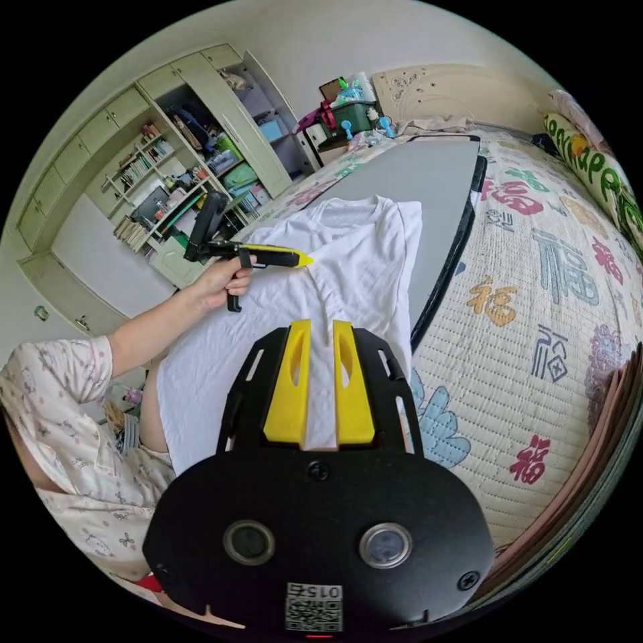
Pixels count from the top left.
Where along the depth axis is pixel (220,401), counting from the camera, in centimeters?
29.6 cm
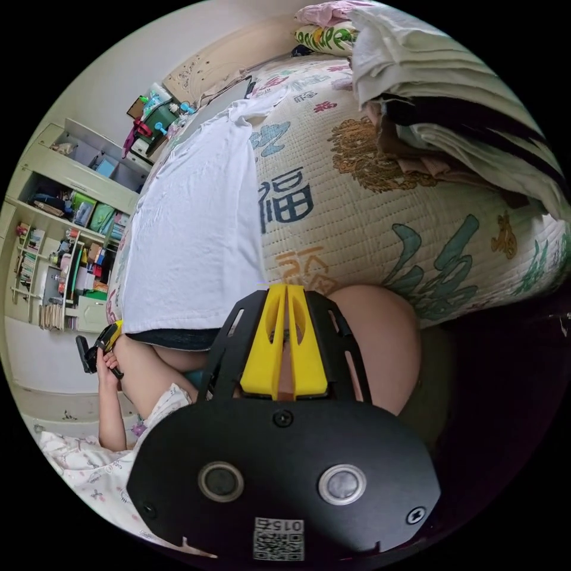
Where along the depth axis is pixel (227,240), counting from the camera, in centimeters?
22.3 cm
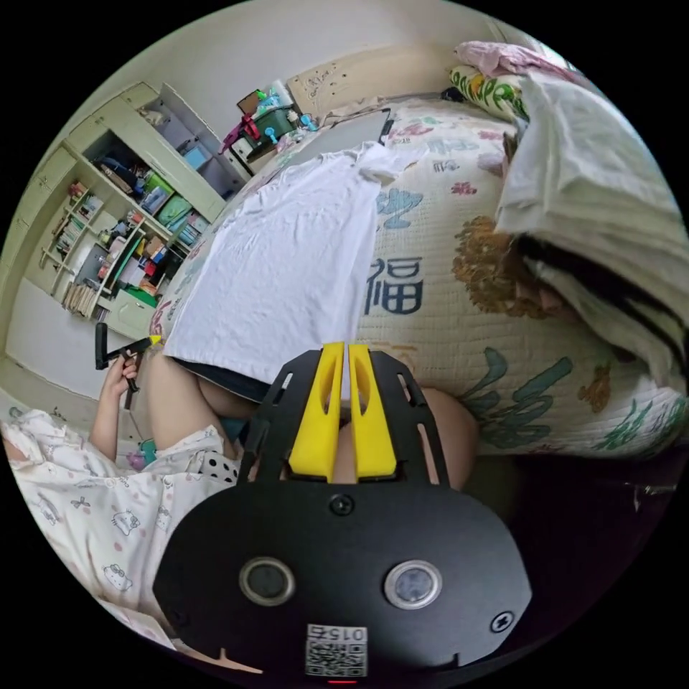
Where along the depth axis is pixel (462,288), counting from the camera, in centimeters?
22.4 cm
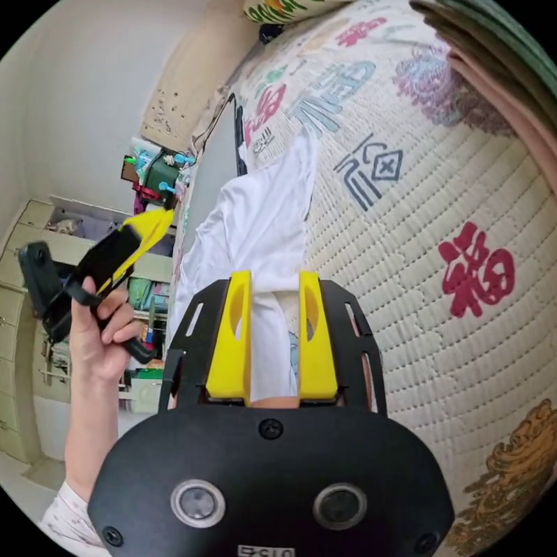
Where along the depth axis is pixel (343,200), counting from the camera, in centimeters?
17.9 cm
